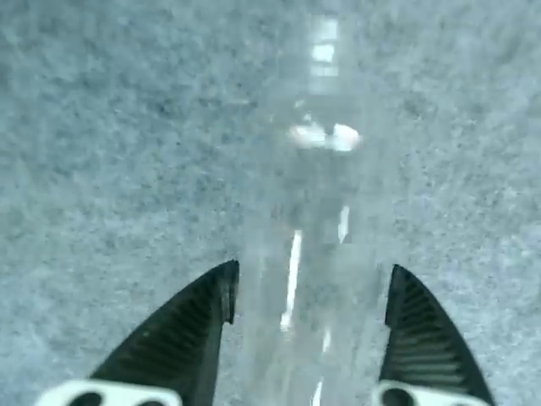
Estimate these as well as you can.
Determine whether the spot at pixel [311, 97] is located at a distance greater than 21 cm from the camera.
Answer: No.
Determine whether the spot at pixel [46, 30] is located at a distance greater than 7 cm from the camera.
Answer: Yes.
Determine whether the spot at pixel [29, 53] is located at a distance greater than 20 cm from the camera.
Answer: No.
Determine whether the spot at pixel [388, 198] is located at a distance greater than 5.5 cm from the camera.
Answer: Yes.
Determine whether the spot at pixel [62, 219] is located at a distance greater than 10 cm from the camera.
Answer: Yes.
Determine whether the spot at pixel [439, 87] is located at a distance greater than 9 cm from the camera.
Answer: Yes.
